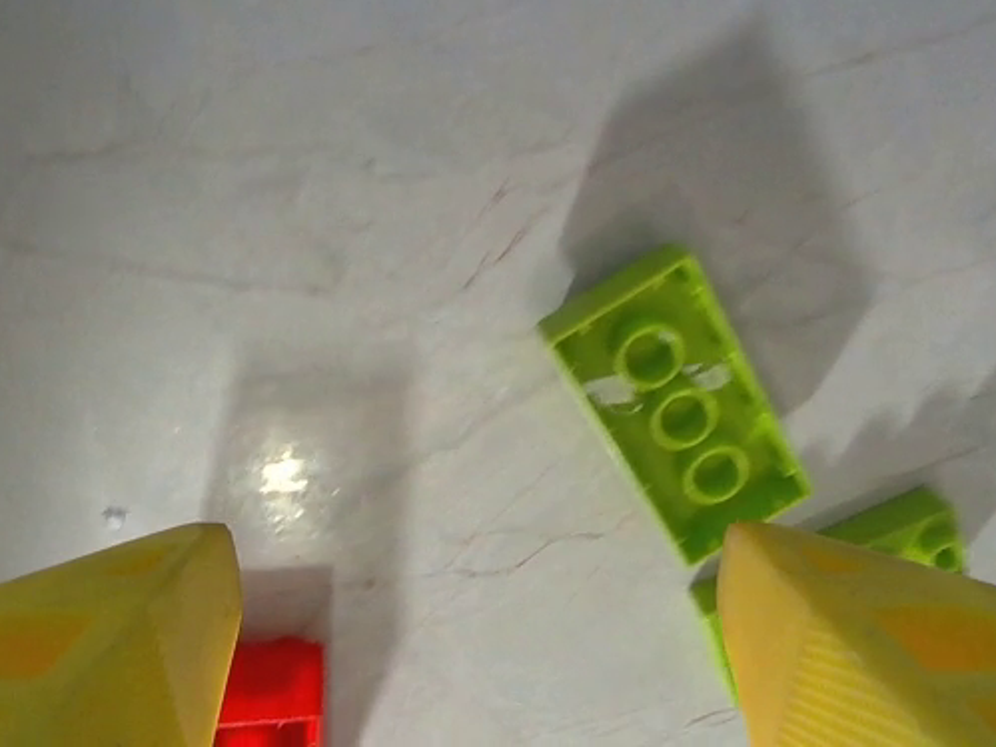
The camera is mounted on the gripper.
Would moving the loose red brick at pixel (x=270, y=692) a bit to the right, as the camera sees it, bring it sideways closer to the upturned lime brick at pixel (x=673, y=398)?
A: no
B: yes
B
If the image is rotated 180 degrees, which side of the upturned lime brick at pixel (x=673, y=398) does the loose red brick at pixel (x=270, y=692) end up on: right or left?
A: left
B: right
B
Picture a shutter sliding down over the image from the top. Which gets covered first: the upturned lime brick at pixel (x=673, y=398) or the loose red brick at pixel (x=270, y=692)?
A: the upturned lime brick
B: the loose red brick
A
